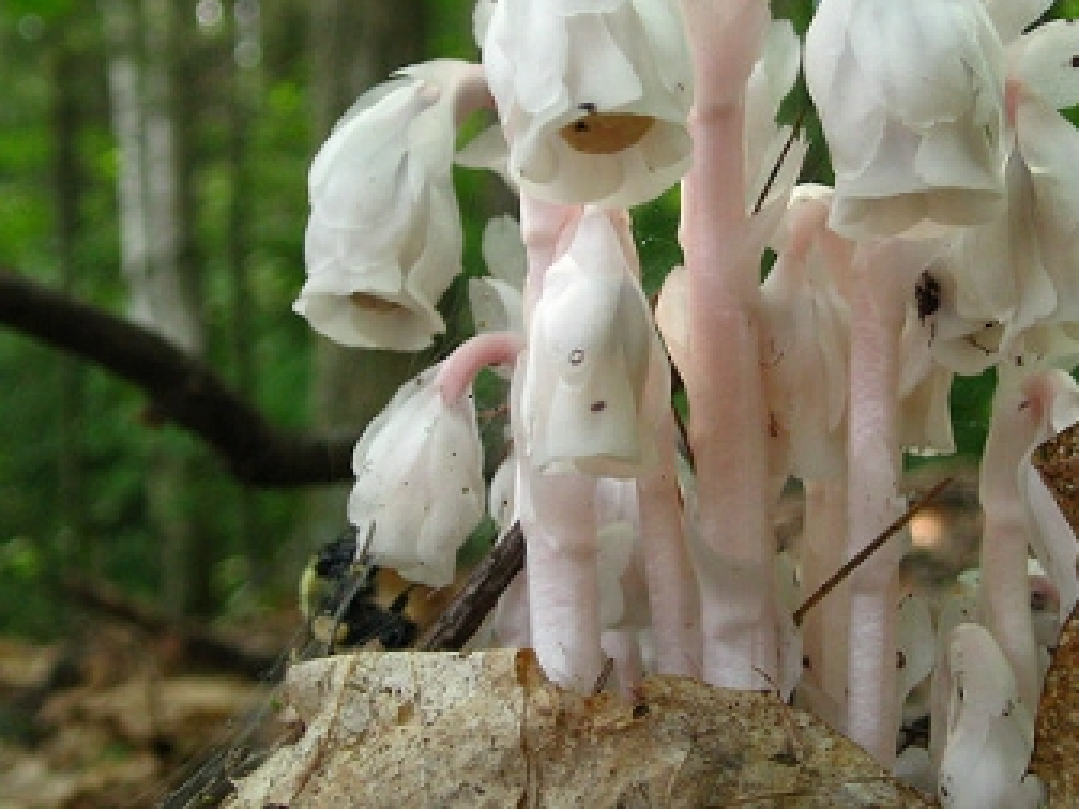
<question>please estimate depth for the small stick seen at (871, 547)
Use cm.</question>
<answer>Relative to the camera, the small stick seen at (871, 547) sits at a depth of 29.2 centimeters.</answer>
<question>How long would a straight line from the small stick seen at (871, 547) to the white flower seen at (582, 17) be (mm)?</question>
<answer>The distance separating the small stick seen at (871, 547) and the white flower seen at (582, 17) is roughly 79 millimeters.</answer>
